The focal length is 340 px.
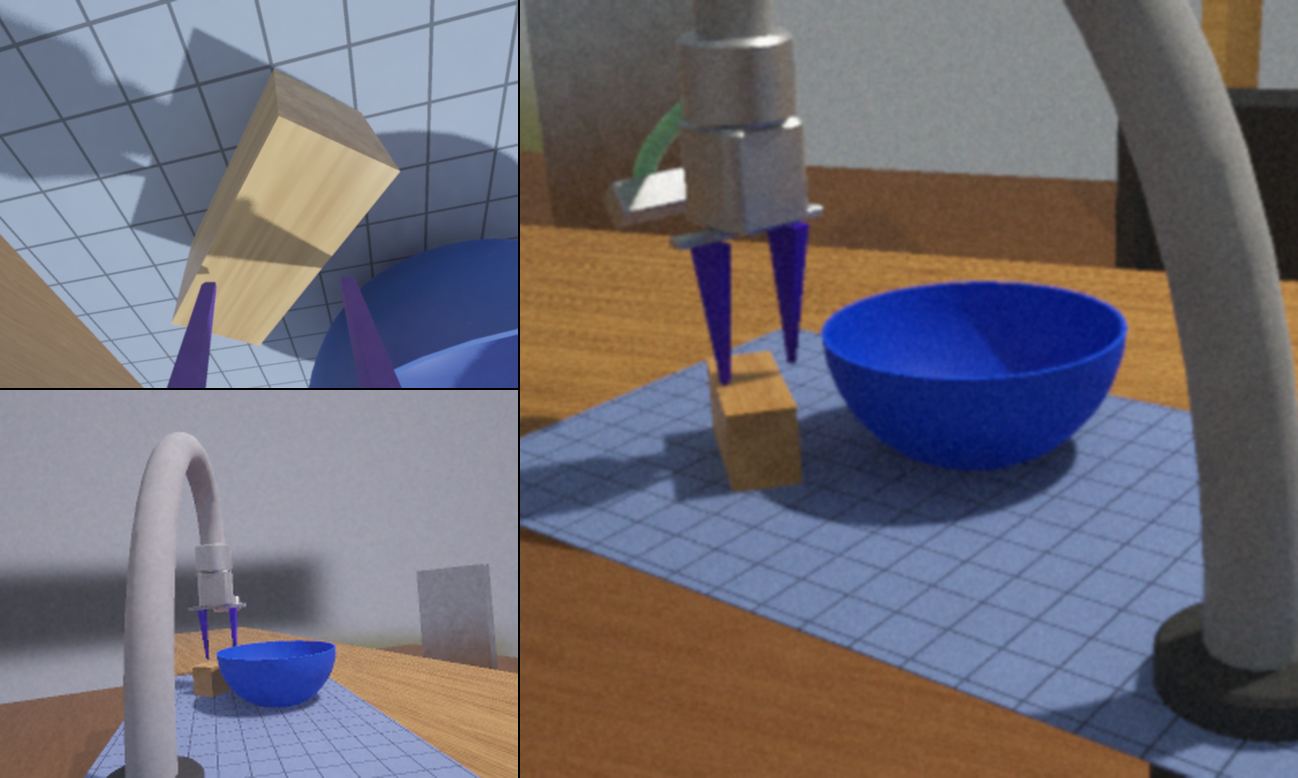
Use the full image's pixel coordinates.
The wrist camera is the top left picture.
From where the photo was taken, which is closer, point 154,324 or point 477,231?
point 477,231

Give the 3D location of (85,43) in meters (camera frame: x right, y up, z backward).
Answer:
(-0.067, 0.058, -0.132)

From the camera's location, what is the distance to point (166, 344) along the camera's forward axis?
24.9 centimetres

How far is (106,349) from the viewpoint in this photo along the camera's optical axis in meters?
1.790

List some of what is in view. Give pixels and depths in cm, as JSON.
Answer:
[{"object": "bowl", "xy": [482, 309], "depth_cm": 11.1}, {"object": "block", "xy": [283, 207], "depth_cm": 11.3}]

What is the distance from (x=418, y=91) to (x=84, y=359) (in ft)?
7.175

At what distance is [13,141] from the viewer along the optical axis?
0.156m

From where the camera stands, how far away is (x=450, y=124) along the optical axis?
0.490 feet

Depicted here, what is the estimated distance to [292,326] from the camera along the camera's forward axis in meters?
0.236

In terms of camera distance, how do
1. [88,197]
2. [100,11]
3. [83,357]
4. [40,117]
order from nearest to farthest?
[100,11] → [40,117] → [88,197] → [83,357]

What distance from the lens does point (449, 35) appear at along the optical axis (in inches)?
5.05

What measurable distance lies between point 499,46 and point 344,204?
3.66 inches

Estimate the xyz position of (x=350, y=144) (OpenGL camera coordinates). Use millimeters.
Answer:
(28, 15, -104)

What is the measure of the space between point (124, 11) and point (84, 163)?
2.87 inches

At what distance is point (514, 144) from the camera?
0.507 feet

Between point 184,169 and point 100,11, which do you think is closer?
point 100,11

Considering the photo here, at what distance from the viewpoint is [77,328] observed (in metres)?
1.685

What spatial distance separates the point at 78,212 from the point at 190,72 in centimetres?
9.8
